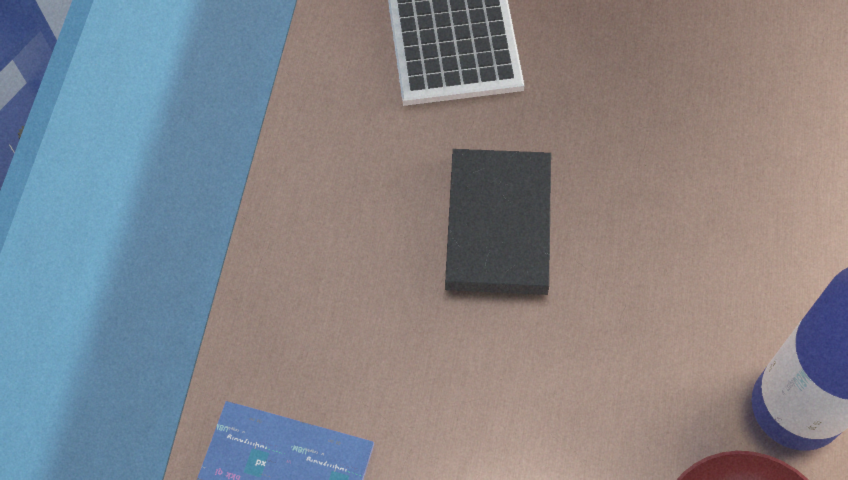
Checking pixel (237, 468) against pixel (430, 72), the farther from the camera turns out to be pixel (430, 72).
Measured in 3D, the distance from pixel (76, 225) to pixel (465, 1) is 48.0 cm.
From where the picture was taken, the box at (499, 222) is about 115.6 cm away.
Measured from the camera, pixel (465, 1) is 128.0 cm away.
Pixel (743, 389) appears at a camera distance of 110.1 cm.
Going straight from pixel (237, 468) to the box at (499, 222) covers 34.6 cm.
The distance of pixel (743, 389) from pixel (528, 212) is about 26.7 cm.
